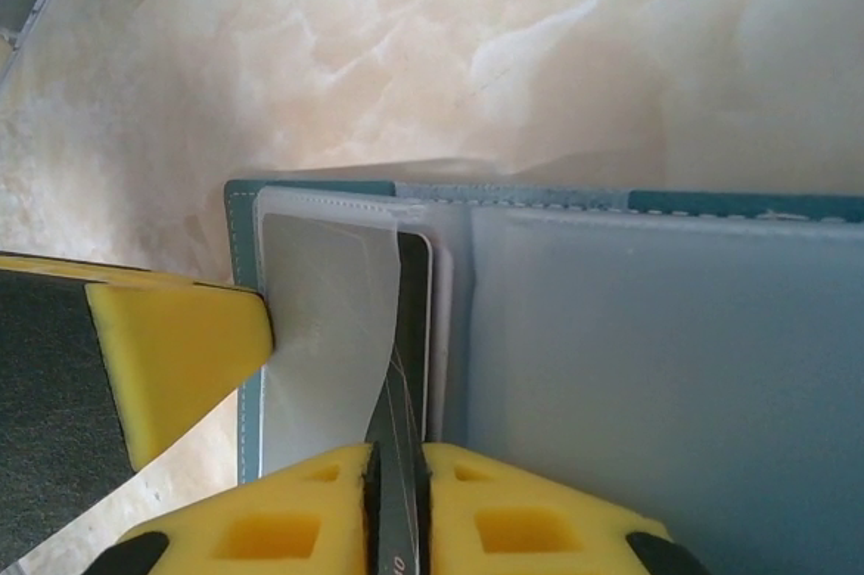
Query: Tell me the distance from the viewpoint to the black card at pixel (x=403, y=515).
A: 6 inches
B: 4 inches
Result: B
